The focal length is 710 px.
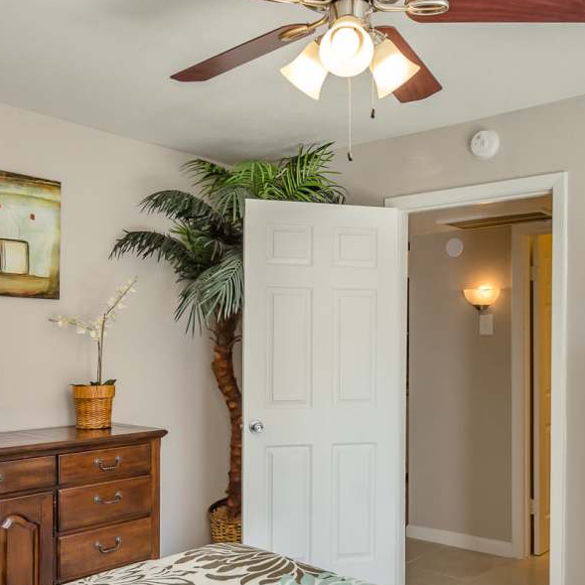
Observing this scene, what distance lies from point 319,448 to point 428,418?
1772 millimetres

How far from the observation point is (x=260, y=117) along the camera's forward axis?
11.9 feet

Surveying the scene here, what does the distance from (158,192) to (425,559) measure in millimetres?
2886

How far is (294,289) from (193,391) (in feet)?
3.30

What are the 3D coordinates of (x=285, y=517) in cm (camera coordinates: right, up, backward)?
(-4, -115, -357)

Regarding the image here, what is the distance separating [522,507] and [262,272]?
2.48 m

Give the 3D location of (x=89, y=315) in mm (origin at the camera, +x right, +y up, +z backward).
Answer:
(-1077, -124, -3749)

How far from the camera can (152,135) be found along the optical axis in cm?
394

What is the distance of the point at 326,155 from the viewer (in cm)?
400

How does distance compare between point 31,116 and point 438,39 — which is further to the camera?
point 31,116

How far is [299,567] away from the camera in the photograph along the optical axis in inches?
76.4

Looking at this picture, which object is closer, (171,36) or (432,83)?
(432,83)

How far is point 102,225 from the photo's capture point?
12.6 feet

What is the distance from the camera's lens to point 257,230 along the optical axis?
3.68m

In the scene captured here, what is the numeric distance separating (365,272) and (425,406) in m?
1.79

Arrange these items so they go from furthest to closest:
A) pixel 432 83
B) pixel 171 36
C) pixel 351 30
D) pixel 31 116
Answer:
pixel 31 116 → pixel 171 36 → pixel 432 83 → pixel 351 30

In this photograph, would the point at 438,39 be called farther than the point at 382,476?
No

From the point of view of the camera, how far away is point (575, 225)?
3.31m

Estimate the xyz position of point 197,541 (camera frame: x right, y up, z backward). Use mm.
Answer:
(-572, -1496, -4166)

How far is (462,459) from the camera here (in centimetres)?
500

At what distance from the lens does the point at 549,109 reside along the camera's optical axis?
3.41 metres

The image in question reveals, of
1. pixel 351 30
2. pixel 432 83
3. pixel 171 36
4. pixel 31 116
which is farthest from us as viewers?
pixel 31 116

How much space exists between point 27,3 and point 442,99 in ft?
6.04
